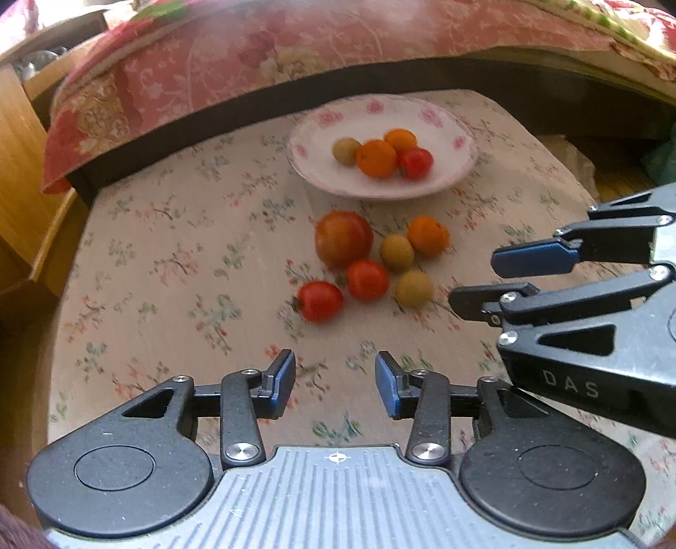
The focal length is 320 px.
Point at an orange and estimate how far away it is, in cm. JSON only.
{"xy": [376, 157], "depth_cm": 26.2}
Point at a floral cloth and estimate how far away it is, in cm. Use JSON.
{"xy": [195, 254], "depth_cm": 26.4}
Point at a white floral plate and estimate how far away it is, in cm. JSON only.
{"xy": [362, 117], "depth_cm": 32.9}
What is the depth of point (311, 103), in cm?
36.5
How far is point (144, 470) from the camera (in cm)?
4.5
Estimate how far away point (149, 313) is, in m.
0.237
